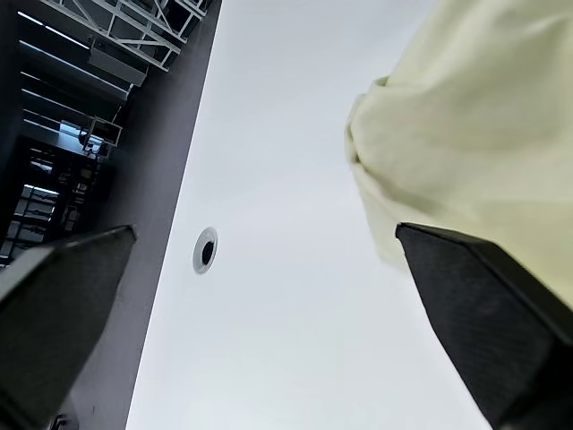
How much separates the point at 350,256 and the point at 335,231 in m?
0.027

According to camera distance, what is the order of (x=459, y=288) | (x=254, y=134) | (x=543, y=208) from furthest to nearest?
(x=254, y=134) > (x=543, y=208) > (x=459, y=288)

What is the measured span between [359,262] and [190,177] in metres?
0.414

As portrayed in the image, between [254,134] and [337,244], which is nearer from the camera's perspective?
[337,244]

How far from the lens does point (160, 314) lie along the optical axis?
446 millimetres

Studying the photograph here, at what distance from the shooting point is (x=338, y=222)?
0.216 m

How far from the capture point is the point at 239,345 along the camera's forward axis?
0.886 ft

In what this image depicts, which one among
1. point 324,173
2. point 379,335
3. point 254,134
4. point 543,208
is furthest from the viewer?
point 254,134

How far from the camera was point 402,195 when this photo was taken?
0.579 ft

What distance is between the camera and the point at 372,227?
189mm

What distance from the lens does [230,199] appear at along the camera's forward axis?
0.373 meters

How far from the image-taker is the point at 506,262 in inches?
2.29

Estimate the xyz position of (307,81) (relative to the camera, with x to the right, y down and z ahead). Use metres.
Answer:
(0.026, -0.165, 0.310)

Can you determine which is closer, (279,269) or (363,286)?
(363,286)

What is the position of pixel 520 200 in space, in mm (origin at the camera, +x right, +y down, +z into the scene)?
(109, -12, 125)

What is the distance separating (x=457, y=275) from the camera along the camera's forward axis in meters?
0.066

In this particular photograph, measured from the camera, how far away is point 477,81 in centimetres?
15.4

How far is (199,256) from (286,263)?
0.637 feet

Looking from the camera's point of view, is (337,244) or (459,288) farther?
(337,244)

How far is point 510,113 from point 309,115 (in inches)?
7.31

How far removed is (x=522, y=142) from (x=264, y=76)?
0.352m

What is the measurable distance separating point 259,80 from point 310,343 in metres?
0.375

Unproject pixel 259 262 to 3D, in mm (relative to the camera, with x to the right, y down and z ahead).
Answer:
(-27, 37, 284)
